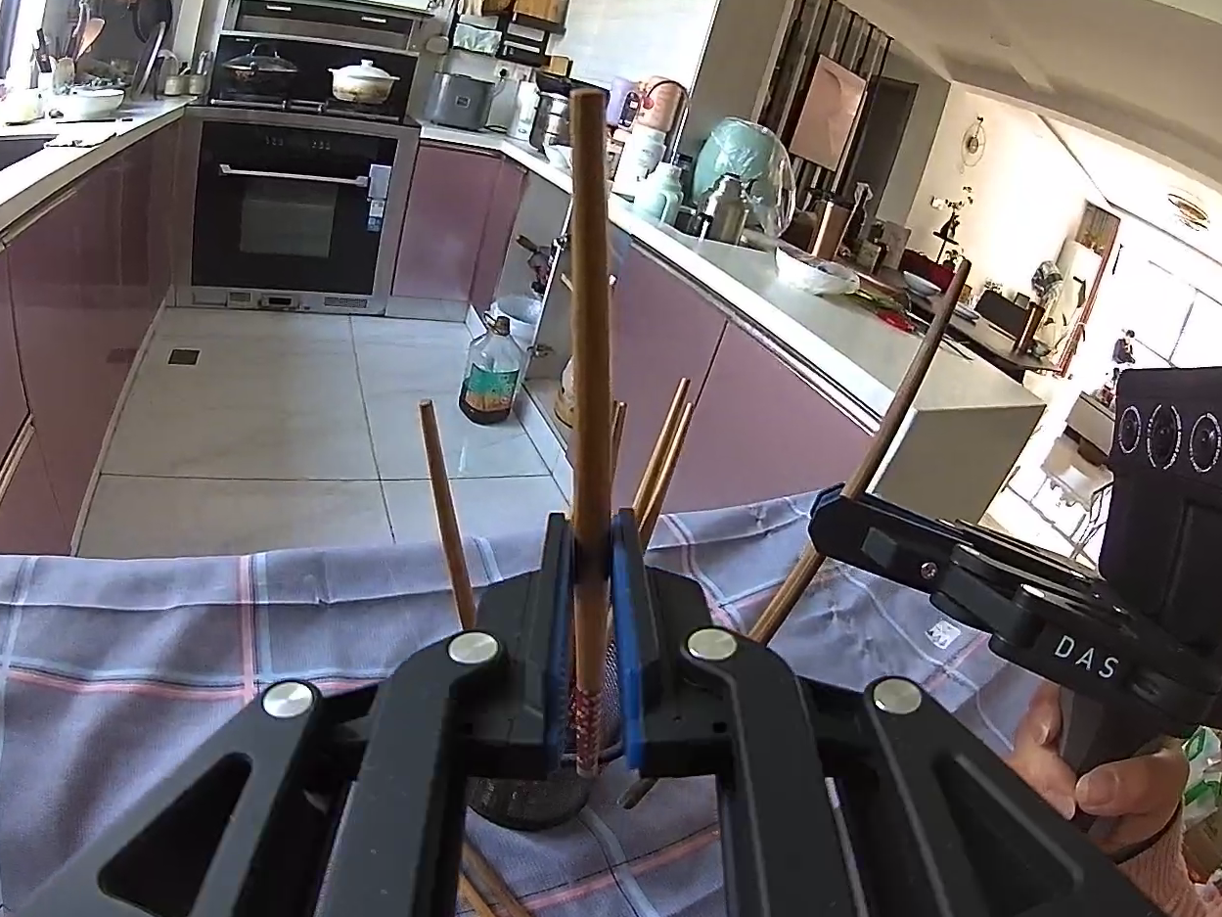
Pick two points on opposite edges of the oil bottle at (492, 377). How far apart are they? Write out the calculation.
Physical size: about 35.5 cm
Edge pixels: (483, 423), (505, 316)
Apparent size = sqrt((505 - 483)^2 + (423 - 316)^2) = 109 px
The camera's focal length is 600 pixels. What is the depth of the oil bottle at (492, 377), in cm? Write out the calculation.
Distance from the camera = focal length * physical size / apparent size = 600 * 35.5 / 109 = 195.4 cm
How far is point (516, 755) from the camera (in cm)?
6.7
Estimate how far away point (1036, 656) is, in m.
0.104
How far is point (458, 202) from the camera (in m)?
2.261
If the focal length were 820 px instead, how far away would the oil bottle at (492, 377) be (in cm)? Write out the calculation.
Distance from the camera = focal length * physical size / apparent size = 820 * 35.5 / 109 = 267.1 cm
